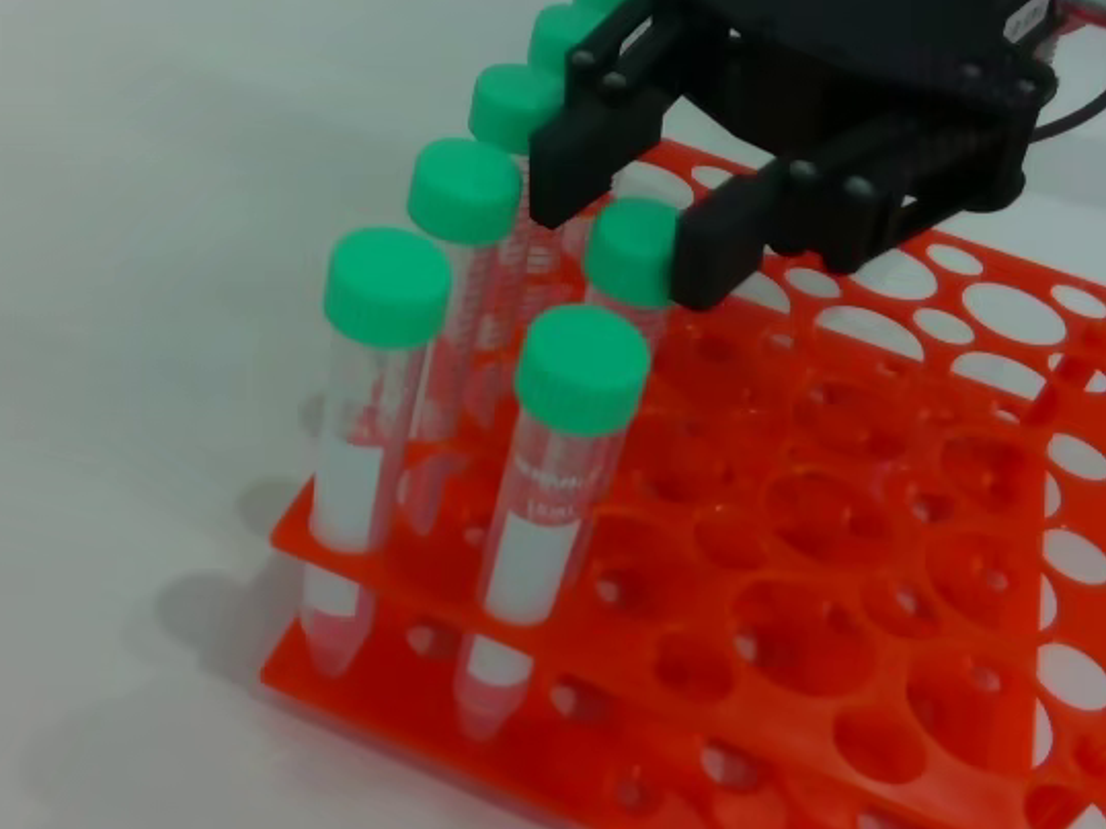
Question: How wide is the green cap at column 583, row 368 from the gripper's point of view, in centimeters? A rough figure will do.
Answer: 2 centimeters

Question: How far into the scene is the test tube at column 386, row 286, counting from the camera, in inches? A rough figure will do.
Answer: 8 inches

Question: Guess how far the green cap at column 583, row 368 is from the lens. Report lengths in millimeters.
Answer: 199 millimeters

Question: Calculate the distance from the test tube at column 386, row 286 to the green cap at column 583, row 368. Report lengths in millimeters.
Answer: 36 millimeters

